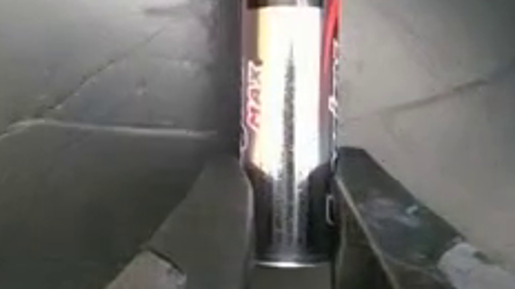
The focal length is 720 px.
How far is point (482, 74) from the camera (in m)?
0.132
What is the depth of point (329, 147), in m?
0.106
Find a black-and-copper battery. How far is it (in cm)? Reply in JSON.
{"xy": [287, 65], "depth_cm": 10.6}
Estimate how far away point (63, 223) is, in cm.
11.9
